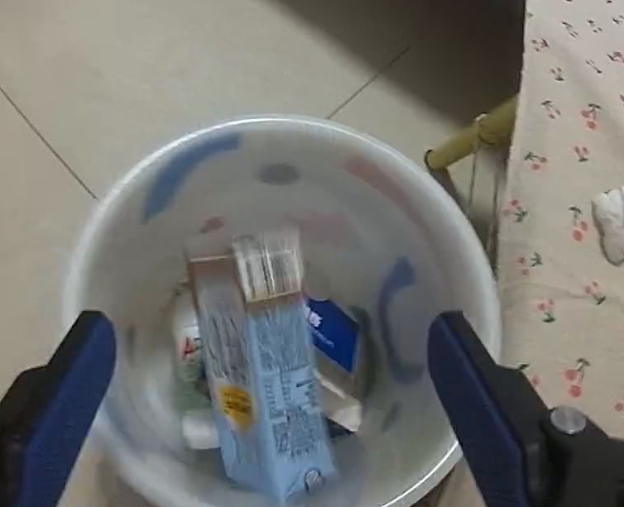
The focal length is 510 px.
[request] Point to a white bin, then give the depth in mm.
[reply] 125,231, 218 mm
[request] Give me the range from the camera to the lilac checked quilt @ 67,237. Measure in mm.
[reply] I'd need a view that shows the lilac checked quilt, and this one doesn't.
